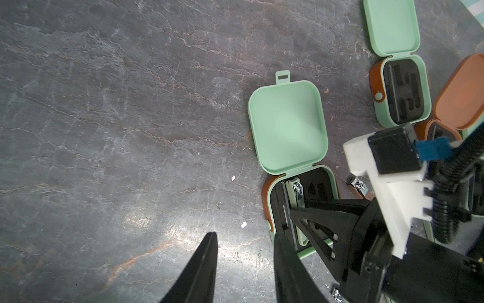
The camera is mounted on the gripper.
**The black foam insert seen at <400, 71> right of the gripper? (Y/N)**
Y

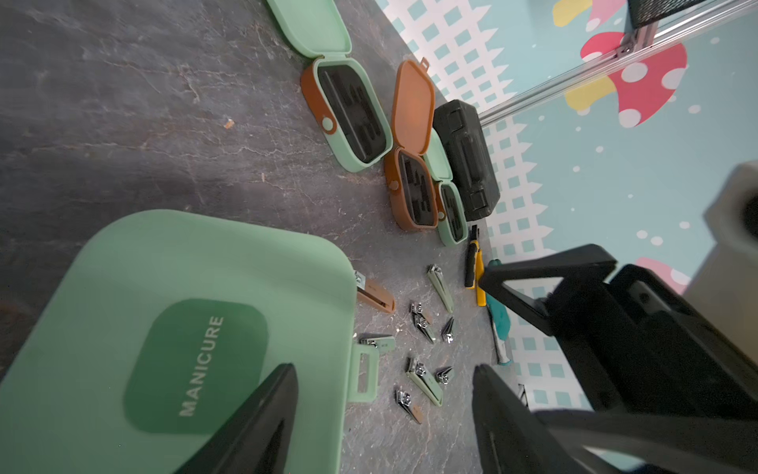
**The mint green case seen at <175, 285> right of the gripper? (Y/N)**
N

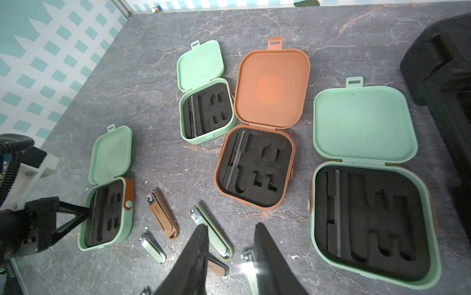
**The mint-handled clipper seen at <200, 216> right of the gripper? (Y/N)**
N

